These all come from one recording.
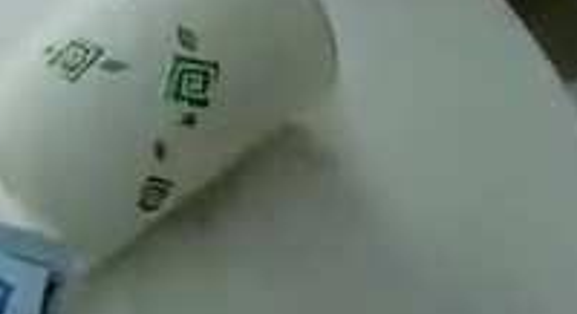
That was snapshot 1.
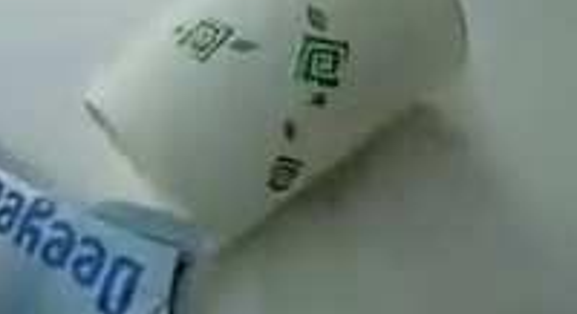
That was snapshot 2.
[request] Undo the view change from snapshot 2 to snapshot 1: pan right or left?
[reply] left
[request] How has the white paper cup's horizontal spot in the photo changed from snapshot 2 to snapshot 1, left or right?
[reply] left
